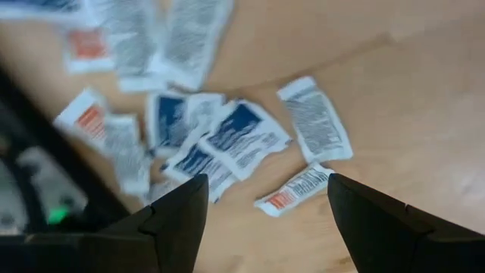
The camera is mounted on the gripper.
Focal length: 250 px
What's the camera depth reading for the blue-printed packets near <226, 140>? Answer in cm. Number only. 15.9
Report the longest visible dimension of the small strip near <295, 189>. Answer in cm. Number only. 6.1
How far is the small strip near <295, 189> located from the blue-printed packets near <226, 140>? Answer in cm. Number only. 6.3
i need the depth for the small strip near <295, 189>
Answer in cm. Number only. 17.9
